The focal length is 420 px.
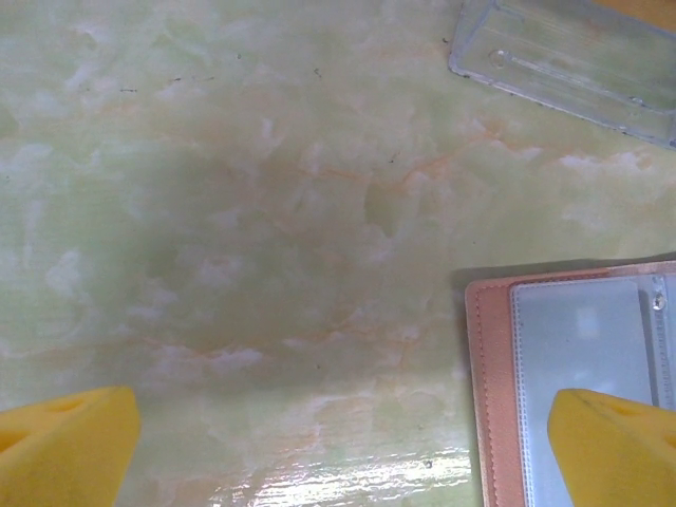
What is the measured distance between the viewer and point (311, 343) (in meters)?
0.148

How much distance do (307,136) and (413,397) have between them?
103 millimetres

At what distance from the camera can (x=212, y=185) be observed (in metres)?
0.147

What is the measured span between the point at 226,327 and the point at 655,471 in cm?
11.9

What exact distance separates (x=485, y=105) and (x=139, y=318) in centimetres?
15.1

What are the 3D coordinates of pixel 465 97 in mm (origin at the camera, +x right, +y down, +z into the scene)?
(50, -61, 162)

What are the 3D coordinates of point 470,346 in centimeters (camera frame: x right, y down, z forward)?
(4.9, 3.4, 15.2)

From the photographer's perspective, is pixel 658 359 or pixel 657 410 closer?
pixel 657 410

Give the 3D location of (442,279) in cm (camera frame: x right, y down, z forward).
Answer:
(3.9, 1.0, 15.6)

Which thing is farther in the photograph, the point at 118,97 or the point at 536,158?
the point at 536,158

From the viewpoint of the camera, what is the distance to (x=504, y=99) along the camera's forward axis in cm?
16.5

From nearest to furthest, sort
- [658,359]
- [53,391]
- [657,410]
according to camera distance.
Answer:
1. [657,410]
2. [53,391]
3. [658,359]

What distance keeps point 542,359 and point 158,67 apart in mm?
173

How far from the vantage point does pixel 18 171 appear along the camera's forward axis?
0.138 m

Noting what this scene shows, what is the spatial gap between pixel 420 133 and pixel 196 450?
0.140 meters

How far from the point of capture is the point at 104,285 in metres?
0.140

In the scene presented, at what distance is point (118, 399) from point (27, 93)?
11.7 centimetres

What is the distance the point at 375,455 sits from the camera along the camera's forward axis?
0.486 ft

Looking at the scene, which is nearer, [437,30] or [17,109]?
[17,109]

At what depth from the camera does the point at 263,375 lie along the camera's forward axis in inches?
5.70

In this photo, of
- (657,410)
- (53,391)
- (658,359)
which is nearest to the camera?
(657,410)

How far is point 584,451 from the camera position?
0.080 meters

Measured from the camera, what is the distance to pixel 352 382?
0.488ft
